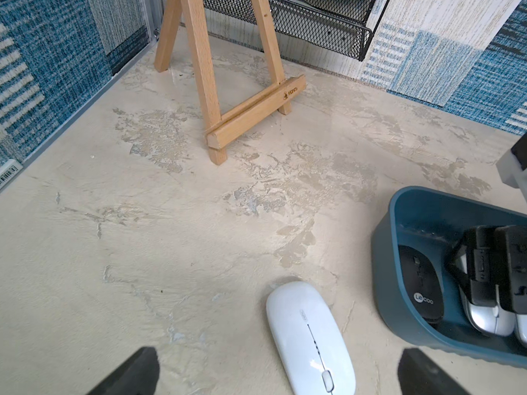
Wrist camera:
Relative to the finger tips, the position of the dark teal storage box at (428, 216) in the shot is higher.
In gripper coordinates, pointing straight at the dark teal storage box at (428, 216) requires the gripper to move down.
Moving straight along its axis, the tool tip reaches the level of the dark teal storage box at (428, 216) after 8.7 inches.
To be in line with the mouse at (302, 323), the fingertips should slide 0.7 inches to the right.
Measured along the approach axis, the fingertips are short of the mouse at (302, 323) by 3.9 inches.
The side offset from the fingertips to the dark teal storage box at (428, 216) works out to 7.3 inches to the right.
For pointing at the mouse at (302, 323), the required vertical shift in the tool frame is down.
